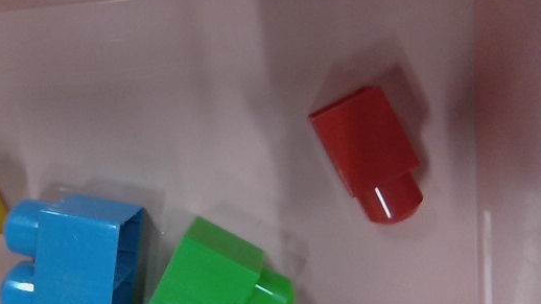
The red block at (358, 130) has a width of 32 millimeters.
